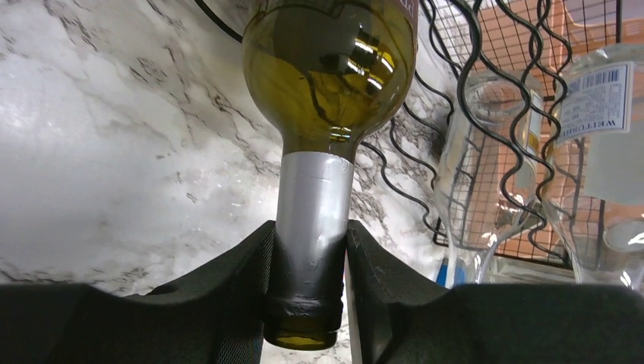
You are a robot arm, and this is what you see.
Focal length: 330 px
Input: In this picture, how far from the camera is the surface at (317, 67)? No need to be exact. Spell it out.
Output: four inches
Input: What depth would a depth sensor at the camera report for the surface at (66, 107)? No need to be exact. Spell it out.
Output: five inches
Input: Give me the range from the camera to the surface at (257, 100). No need to be exact. Spell it out.
Output: five inches
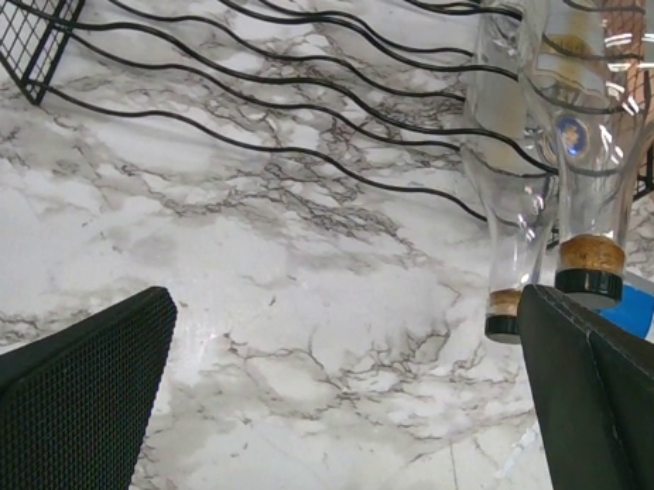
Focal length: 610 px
Input: In this picture, how far from the camera is the surface at (185, 293)? No need to be exact. Spell it out.
Output: fifteen inches
Input: What depth would a depth sensor at the camera report for the surface at (496, 288)? No need to be exact. Spell it out.
Output: fourteen inches
Input: Give me the range from the camera to the surface at (27, 82). No need to be exact. Spell it out.
Output: fifteen inches
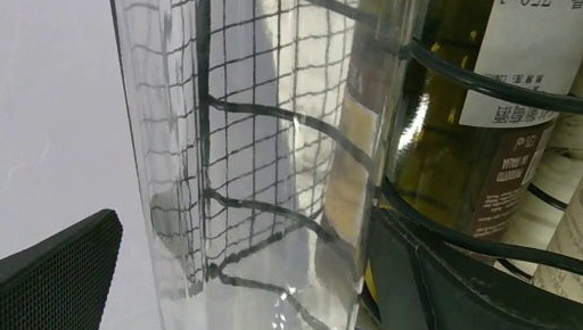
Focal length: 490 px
Input: In this picture, how far from the camera is the surface at (436, 288)? No need to be exact. Spell it out.
Output: four inches
Input: What depth would a depth sensor at the camera report for the surface at (31, 285)? No need to be exact. Spell it out.
Output: four inches
Input: Give me the range from the camera to the surface at (491, 19). No need to be exact. Spell it out.
Output: five inches
